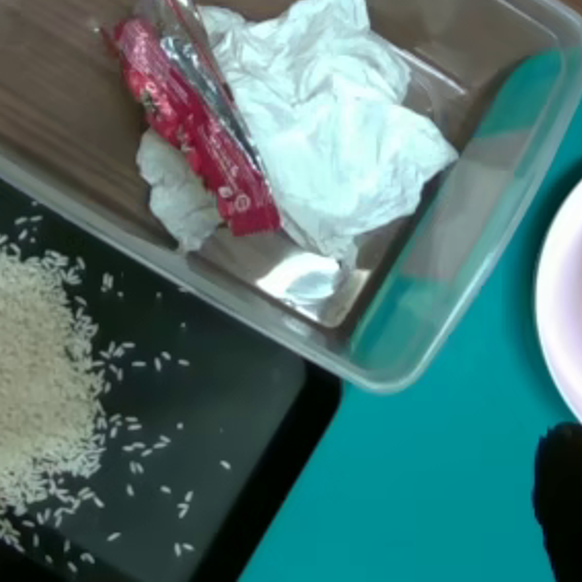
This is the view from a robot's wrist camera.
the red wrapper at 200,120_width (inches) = 1.6
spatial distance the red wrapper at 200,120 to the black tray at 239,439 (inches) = 6.8
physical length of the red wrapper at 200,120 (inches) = 4.9
